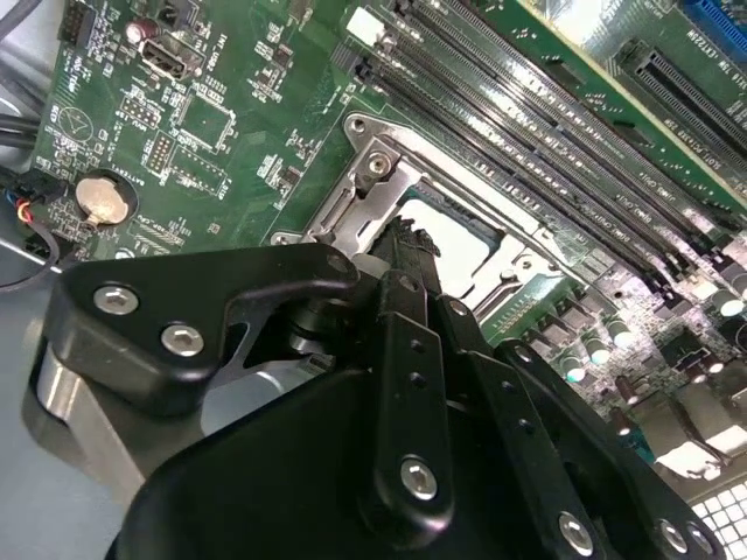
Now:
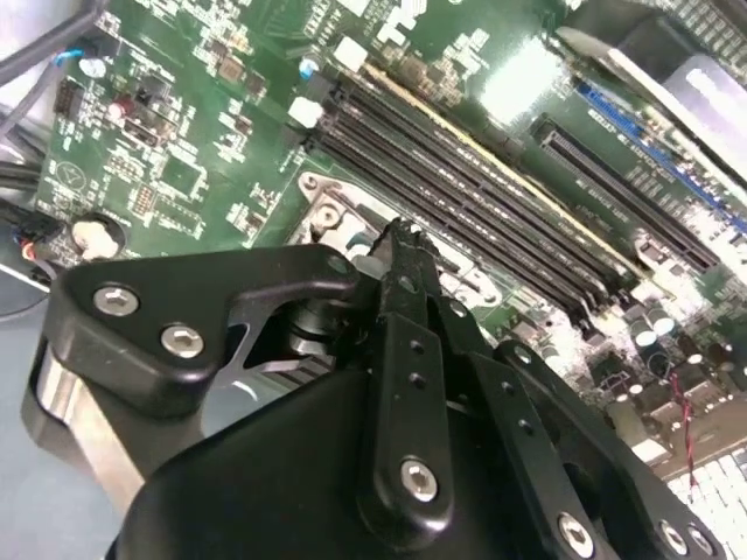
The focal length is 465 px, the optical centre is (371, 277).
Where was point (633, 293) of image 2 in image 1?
[726, 252]
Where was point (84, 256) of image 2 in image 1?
[89, 221]
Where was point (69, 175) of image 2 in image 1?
[74, 123]
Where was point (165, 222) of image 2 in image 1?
[184, 179]
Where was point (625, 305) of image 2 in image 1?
[717, 265]
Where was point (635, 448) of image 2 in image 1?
[714, 437]
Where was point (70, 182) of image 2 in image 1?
[75, 132]
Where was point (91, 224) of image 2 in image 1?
[98, 182]
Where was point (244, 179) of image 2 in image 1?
[280, 124]
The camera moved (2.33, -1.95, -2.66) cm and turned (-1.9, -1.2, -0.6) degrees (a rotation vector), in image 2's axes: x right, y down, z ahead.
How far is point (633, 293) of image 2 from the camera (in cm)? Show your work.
Same point in image 1: (726, 252)
Lens distortion: small
With the camera's turn undone = (726, 252) rotated by (1.9, 1.2, 0.6) degrees = (743, 240)
Disparity in x = 743 − 633 = 110 px
Pixels from centre = 743 − 371 = 372 px
Depth = (focal length × move right − pixels from centre × move ahead) / disparity = (465 × 2.33 − 372 × (-2.66)) / 110 = (1083.45 − (-989.52)) / 110 = 2072.97 / 110 = 18.8 cm
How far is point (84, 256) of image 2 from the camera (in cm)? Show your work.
Same point in image 1: (89, 221)
Lens distortion: small
With the camera's turn undone = (89, 221) rotated by (1.9, 1.2, 0.6) degrees = (102, 203)
Disparity in y = 203 − 256 = -53 px
Pixels from centre = 203 − 277 = -74 px
Depth = (focal length × move down − pixels from centre × move ahead) / disparity = (465 × (-1.95) − (-74) × (-2.66)) / (-53) = (-906.75 − 196.84) / (-53) = -1103.59 / (-53) = 20.8 cm
